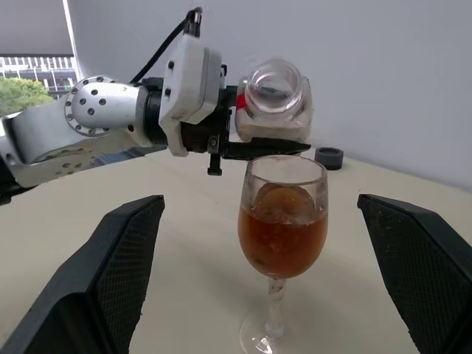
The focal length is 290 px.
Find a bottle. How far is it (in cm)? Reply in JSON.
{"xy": [274, 106], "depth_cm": 20.3}
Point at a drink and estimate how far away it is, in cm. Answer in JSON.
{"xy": [282, 228], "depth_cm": 19.8}
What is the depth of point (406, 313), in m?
0.079
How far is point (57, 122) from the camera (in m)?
0.234
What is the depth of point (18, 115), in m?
0.237
